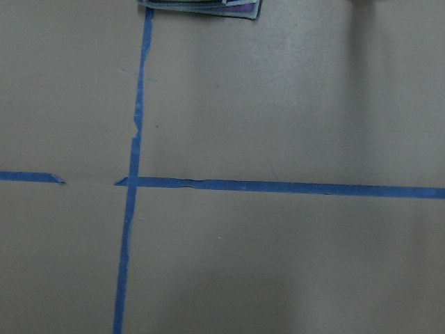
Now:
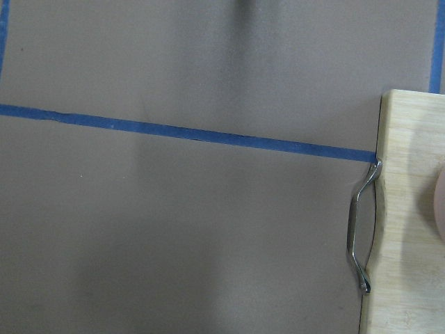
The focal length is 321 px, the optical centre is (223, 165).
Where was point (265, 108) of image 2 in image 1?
[391, 158]
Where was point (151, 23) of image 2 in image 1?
[269, 90]
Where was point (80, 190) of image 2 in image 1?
[219, 251]
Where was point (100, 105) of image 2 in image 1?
[230, 169]
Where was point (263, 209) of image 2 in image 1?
[403, 258]
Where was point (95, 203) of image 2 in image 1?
[235, 263]
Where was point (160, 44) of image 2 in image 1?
[280, 108]
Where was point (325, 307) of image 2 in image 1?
out of view
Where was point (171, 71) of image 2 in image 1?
[293, 131]
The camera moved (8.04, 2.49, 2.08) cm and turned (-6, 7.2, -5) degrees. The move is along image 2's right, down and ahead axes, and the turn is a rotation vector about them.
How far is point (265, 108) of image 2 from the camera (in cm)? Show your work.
Same point in image 1: (391, 158)
Lens distortion: small
With the camera's turn undone = (391, 158) rotated by (6, -7.2, 5) degrees = (345, 138)
Parallax in x = 345 - 265 = 80 px
Pixels from centre = 345 - 223 = 122 px
Depth = (focal length * move right - pixels from centre * move ahead) / parallax = (321 * 8.04 - 122 * 2.08) / 80 = (2580.84 - 253.76) / 80 = 2327.08 / 80 = 29.1 cm
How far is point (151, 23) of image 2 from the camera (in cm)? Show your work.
Same point in image 1: (269, 90)
Lens distortion: small
With the camera's turn undone = (269, 90) rotated by (6, -7.2, 5) degrees = (237, 57)
Parallax in x = 237 - 151 = 86 px
Pixels from centre = 237 - 223 = 14 px
Depth = (focal length * move right - pixels from centre * move ahead) / parallax = (321 * 8.04 - 14 * 2.08) / 86 = (2580.84 - 29.12) / 86 = 2551.72 / 86 = 29.7 cm
